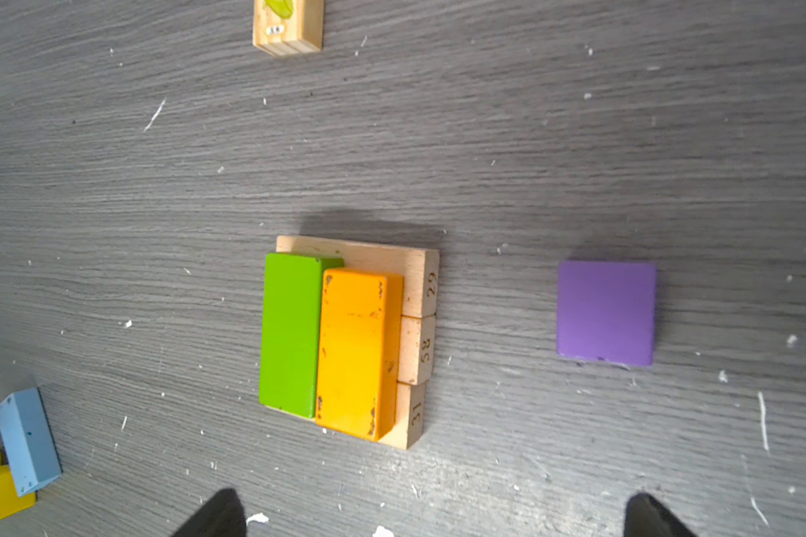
From the camera's view, to catch the purple cube at <606, 291> before it topples sideways into the blue cube at <19, 414>, put the support on its left or right side?
left
Starting at the green brick at <293, 274> and applying the offset to the purple cube at <606, 291> twice, on which side of the purple cube at <606, 291> do you land, left or right?
right
If the green brick at <293, 274> and the blue cube at <19, 414> are sorted by x with reverse=False, which ends up last, the blue cube at <19, 414> or the green brick at <293, 274>?
the green brick
